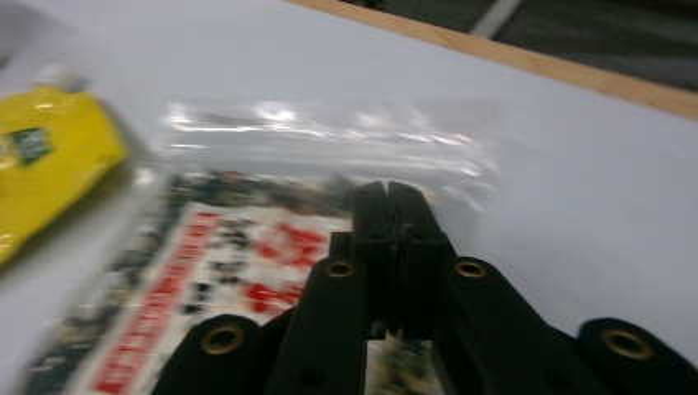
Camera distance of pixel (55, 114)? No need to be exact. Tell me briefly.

Depth: 0.23 m.

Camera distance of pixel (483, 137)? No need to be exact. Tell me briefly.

Depth: 0.21 m.

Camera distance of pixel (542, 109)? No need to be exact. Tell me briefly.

Depth: 0.21 m.

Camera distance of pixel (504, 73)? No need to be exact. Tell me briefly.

Depth: 0.23 m.

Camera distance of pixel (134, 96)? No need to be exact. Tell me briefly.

Depth: 0.26 m.

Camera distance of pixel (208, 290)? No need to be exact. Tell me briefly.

Depth: 0.14 m.

